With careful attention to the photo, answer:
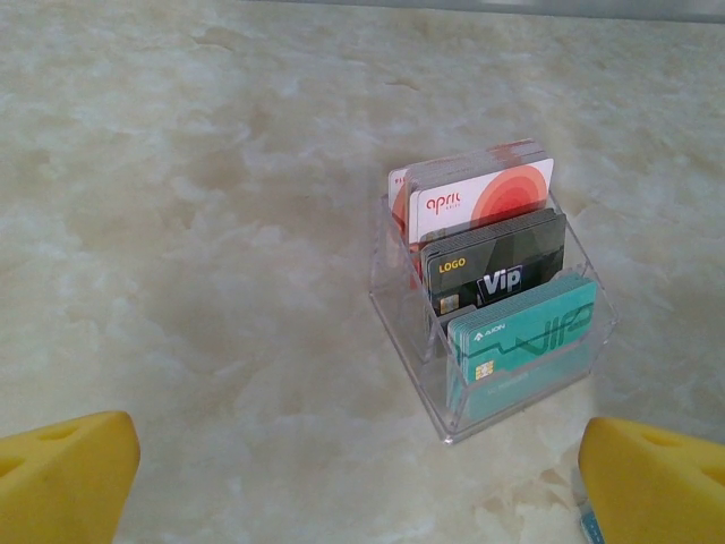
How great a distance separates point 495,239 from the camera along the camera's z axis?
0.731 ft

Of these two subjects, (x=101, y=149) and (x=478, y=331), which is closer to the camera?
(x=478, y=331)

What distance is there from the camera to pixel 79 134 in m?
0.289

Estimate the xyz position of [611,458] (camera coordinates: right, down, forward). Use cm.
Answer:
(4.9, 3.5, 8.4)

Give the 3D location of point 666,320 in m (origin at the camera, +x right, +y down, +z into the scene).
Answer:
(0.210, 0.030, 0.296)

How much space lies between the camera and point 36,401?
8.11 inches

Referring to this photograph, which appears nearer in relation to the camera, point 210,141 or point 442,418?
point 442,418

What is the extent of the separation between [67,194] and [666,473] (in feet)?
1.003

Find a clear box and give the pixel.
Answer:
(408, 306)

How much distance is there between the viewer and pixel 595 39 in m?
0.472

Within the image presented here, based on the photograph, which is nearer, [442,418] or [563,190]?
[442,418]

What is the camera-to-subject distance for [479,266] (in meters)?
0.223

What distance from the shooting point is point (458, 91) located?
0.381m

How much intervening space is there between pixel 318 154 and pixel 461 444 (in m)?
0.209

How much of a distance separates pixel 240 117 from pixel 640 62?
16.65 inches

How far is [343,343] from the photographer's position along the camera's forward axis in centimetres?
24.8

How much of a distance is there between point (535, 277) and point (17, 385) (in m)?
0.265

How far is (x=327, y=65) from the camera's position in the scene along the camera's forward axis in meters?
0.368
